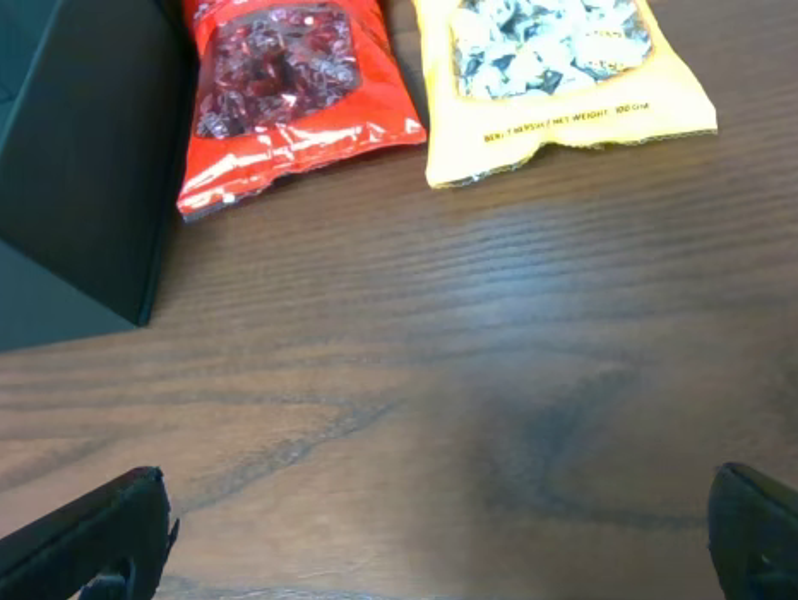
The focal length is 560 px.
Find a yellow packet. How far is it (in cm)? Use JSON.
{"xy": [550, 71], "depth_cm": 22.2}
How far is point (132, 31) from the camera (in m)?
0.253
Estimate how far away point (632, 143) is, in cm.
22.6
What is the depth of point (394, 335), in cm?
20.8
